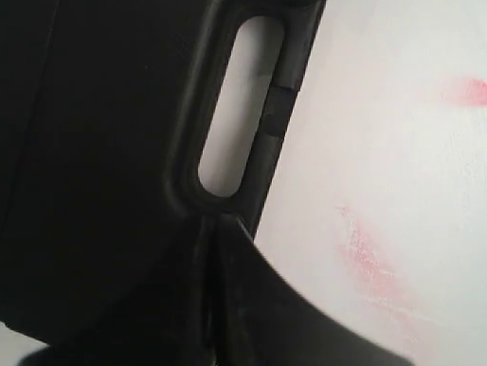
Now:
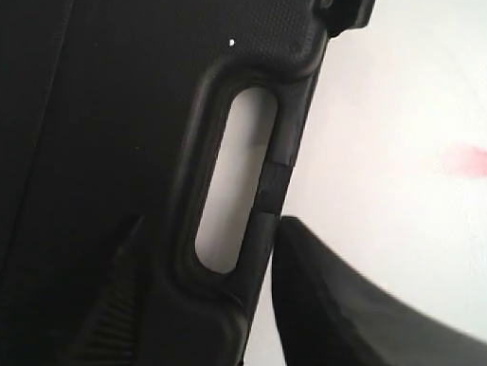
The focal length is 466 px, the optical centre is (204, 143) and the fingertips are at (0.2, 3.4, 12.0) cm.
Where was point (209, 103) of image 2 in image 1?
[218, 24]
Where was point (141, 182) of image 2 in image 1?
[149, 101]
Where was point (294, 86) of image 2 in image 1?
[302, 10]
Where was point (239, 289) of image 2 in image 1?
[242, 207]
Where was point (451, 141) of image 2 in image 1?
[451, 73]
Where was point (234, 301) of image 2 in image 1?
[237, 218]
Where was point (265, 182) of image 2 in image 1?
[270, 106]
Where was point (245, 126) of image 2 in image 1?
[249, 56]
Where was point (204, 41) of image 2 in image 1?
out of view
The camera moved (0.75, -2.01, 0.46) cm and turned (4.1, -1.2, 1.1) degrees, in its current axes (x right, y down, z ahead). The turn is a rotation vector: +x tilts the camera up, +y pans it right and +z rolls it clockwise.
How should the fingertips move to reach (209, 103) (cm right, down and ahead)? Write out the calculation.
Same point in image 1: (218, 24)
Lens distortion: small
Without the rotation = (218, 24) rotated by (-4.1, 1.2, -1.1) degrees = (226, 59)
Shift in y = 59 - 103 = -44 px
Pixels from centre = 59 - 143 = -84 px
Depth = (focal length · move down - pixels from centre · move ahead) / shift = (466 · (-2.01) - (-84) · 0.46) / (-44) = (-936.66 - (-38.64)) / (-44) = -898.02 / (-44) = 20.4 cm
Right of the camera = (x - centre x) · depth / focal length = (209 - 204) · 20.4 / 466 = 0.2 cm
Down from the camera = (y - centre y) · depth / focal length = (103 - 143) · 20.4 / 466 = -1.8 cm
Offset = (right, down, depth) - fingertips = (0.2, -1.8, 20.4) - (0.2, 3.4, 12.0) = (0.0, -5.2, 8.4) cm
Between the fingers? no
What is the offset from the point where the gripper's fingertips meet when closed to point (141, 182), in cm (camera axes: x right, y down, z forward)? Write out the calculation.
Same point in image 1: (149, 101)
Lens distortion: small
Without the rotation = (149, 101) rotated by (-4.1, 1.2, -1.1) degrees = (159, 135)
Shift in y = 135 - 182 = -47 px
Pixels from centre = 135 - 143 = -8 px
Depth = (focal length · move down - pixels from centre · move ahead) / shift = (466 · (-2.01) - (-8) · 0.46) / (-47) = (-936.66 - (-3.68)) / (-47) = -932.98 / (-47) = 19.9 cm
Right of the camera = (x - centre x) · depth / focal length = (141 - 204) · 19.9 / 466 = -2.7 cm
Down from the camera = (y - centre y) · depth / focal length = (182 - 143) · 19.9 / 466 = 1.7 cm
Offset = (right, down, depth) - fingertips = (-2.7, 1.7, 19.9) - (0.2, 3.4, 12.0) = (-2.9, -1.7, 7.9) cm
Between the fingers? no
